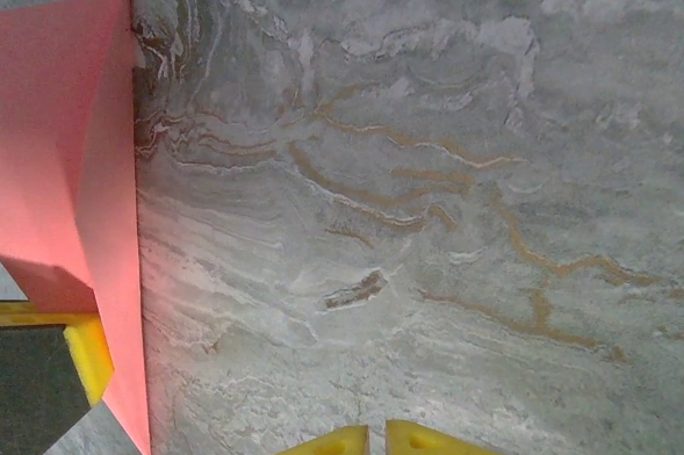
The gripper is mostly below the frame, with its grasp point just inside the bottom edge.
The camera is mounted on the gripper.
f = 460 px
> The pink-red paper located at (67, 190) relative to the end effector axis, up/down, as seen from the wrist camera? A rough figure will do.
I'd say 1 inch up.
> Tool tip moves 7 inches along its heading. Still short of the pink-red paper afterwards?
No.
> Left/right offset of the pink-red paper with respect to the end effector? A rough figure will do.
About 5 inches to the left, I think.
